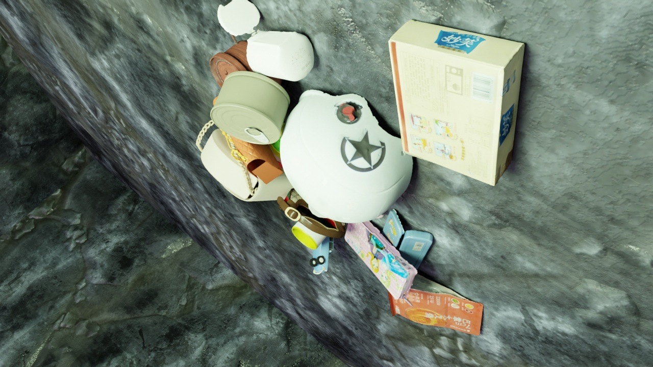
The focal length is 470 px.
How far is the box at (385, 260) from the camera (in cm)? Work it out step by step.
Edge pixels: (348, 223), (407, 293)
Physical size: about 21.2 cm
Apparent size = sqrt((407 - 348)^2 + (293 - 223)^2) = 92 px
Distance = focal length * physical size / apparent size = 470 * 21.2 / 92 = 108.3 cm
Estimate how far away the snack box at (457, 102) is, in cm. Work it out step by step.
Edge pixels: (457, 29), (457, 172)
Physical size: about 19.2 cm
Apparent size = 172 - 29 = 143 px
Distance = focal length * physical size / apparent size = 470 * 19.2 / 143 = 63.1 cm
